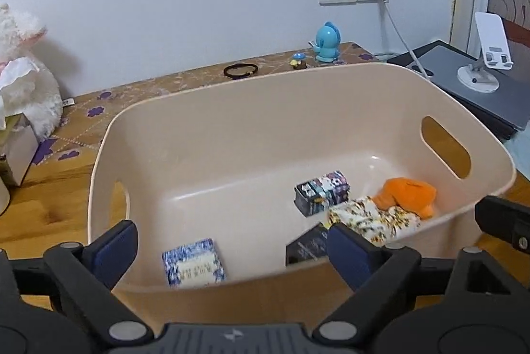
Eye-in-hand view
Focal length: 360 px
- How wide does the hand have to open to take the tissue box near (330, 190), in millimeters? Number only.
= 30
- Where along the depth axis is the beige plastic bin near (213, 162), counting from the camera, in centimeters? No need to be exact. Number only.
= 37
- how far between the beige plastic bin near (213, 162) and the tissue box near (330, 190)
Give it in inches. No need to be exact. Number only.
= 5
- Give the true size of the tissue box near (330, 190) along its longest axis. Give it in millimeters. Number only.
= 56
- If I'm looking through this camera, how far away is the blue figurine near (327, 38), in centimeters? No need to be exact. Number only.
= 61
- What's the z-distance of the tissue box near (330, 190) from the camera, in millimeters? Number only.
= 333
